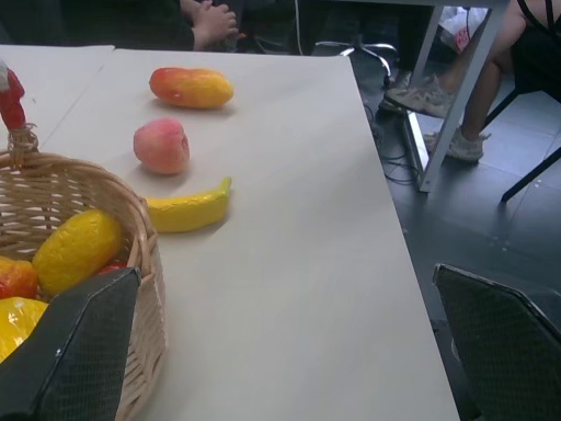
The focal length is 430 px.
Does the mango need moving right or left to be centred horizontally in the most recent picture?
right

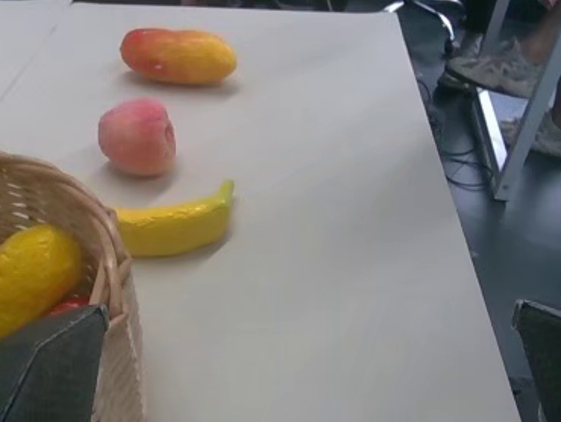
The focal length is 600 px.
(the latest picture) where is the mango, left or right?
left

